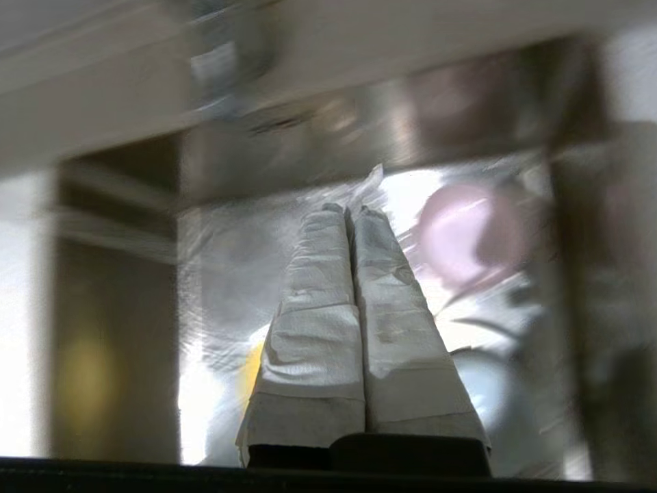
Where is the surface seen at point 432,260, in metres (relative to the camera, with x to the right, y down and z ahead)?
(0.112, 0.015, 0.484)

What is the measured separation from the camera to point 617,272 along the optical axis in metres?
0.33

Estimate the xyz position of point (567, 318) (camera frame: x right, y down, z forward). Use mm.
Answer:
(229, 69, 435)

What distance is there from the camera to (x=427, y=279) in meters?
0.49

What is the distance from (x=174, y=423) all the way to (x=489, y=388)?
37.3cm

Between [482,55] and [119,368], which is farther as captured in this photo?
[119,368]

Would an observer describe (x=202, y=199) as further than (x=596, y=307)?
Yes

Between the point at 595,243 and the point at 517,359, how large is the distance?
0.502ft

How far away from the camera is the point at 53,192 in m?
0.42

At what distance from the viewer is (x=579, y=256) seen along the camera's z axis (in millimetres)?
394

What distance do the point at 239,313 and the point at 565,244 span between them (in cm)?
36.9

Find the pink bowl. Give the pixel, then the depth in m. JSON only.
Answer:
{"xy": [467, 233], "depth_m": 0.473}

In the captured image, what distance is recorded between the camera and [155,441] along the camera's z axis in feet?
1.66

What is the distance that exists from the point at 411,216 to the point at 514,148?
125 millimetres

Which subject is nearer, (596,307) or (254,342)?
(596,307)

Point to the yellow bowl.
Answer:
[253,370]

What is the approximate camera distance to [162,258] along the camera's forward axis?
1.792ft

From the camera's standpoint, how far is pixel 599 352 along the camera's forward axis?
1.227ft

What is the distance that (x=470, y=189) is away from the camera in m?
0.48
